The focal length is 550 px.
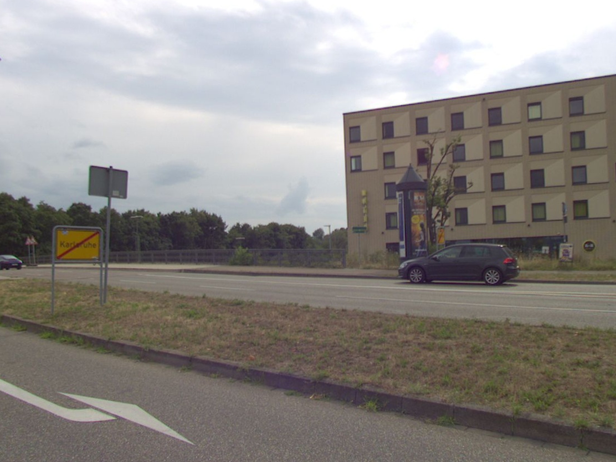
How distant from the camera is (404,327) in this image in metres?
7.73

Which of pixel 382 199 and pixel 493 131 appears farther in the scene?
pixel 382 199

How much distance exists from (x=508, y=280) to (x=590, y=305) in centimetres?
740

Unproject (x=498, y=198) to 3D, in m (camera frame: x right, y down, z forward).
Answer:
(16.28, -2.74, 48.02)

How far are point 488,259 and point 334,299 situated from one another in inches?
302

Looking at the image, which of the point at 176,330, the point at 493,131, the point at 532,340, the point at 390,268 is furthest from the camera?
the point at 493,131

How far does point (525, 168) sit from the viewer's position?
4728cm

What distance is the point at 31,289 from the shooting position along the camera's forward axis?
1553 centimetres

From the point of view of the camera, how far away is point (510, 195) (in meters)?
47.6

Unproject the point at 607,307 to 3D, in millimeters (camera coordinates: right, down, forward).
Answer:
(6029, 1512, 11310)

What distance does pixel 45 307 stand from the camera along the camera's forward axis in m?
12.0

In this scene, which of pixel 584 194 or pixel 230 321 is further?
pixel 584 194

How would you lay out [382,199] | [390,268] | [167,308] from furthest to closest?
[382,199], [390,268], [167,308]

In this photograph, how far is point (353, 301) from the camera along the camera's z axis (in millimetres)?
13353

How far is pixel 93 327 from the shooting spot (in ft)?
30.7

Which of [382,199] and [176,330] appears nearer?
[176,330]

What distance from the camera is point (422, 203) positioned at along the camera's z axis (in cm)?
2916

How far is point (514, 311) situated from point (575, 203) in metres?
39.7

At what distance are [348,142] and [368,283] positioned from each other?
33239 millimetres

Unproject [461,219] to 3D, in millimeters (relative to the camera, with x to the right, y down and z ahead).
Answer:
(14344, -1068, 52194)

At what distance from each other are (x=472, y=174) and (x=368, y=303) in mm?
39128

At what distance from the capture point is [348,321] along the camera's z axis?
8.30 metres

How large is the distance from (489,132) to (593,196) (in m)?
9.66
